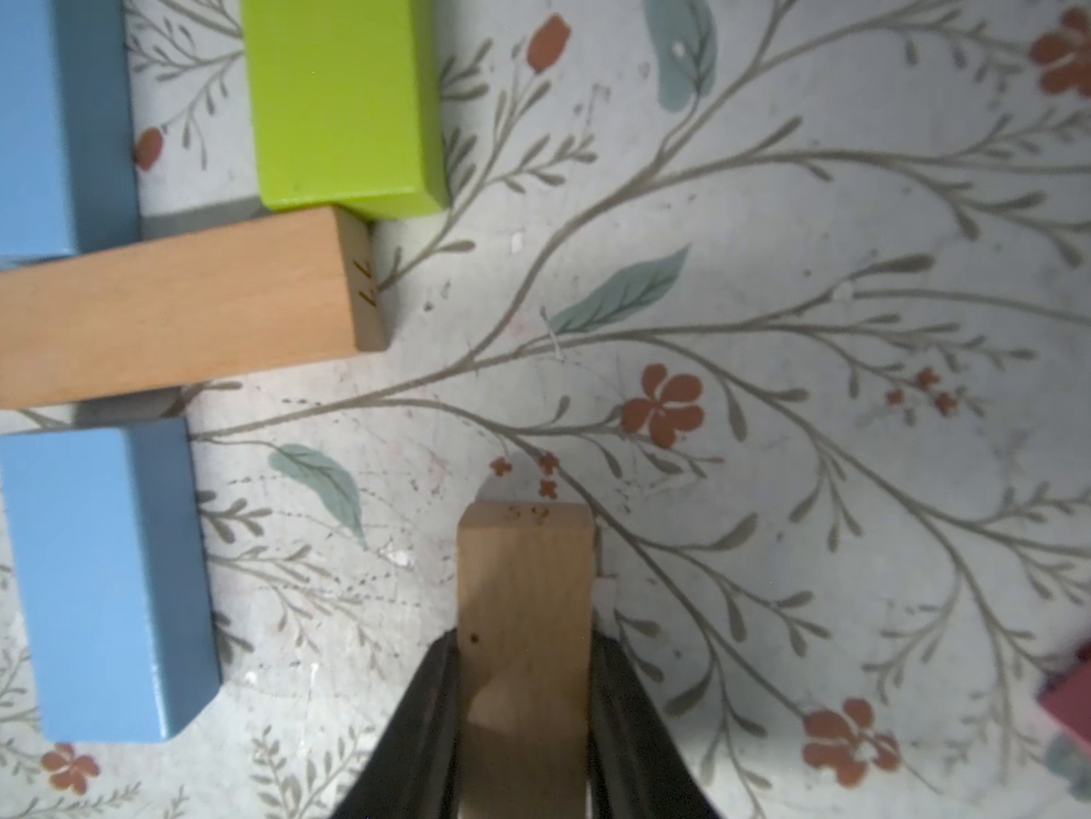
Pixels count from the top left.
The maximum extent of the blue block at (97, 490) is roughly 6.0 cm.
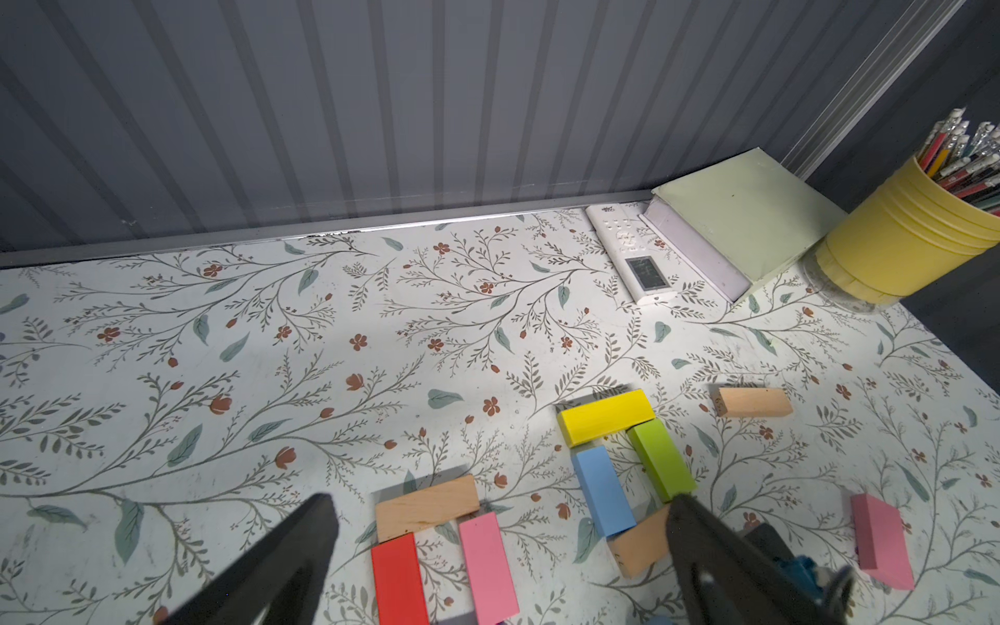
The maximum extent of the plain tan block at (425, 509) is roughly 7.5 cm.
